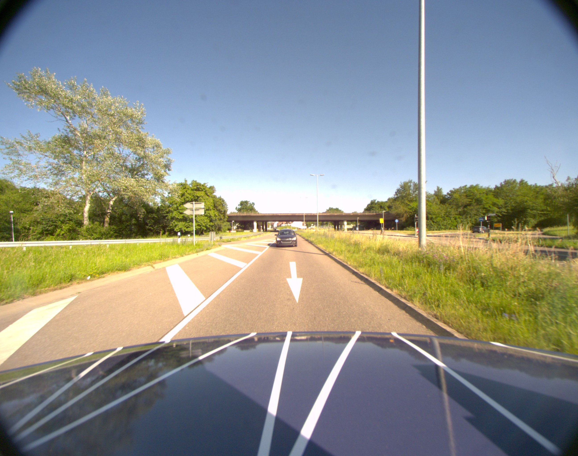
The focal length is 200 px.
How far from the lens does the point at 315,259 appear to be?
418 inches

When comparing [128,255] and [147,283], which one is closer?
[147,283]

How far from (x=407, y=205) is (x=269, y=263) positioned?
67.5 m

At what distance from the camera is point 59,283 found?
5461 millimetres

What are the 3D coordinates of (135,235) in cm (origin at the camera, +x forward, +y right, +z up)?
(3783, -2873, -92)

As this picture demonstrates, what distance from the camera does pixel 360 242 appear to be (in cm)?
1190

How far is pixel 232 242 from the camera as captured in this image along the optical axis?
26.9 m

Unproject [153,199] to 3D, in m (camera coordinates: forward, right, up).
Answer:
(24.16, -16.20, 3.63)

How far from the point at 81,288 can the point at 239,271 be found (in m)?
4.52

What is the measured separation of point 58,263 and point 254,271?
7587 mm

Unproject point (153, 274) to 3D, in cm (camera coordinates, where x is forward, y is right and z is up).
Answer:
(800, -540, -175)

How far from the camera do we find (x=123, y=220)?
36732 mm

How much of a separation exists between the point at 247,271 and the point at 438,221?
68.6 m

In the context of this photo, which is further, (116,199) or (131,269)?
(116,199)

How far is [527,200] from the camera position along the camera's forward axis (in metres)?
58.1

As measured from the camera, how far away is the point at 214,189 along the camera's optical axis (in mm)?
41177

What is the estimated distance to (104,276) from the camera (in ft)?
21.9

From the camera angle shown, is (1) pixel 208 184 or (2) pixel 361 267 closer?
(2) pixel 361 267

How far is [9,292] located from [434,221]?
73994mm

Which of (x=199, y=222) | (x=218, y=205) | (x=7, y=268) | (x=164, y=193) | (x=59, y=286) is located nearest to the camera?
(x=59, y=286)

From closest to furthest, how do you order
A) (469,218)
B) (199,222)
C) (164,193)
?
(164,193)
(199,222)
(469,218)

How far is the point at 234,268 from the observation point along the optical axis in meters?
8.67

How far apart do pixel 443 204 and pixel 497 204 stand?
1255 centimetres
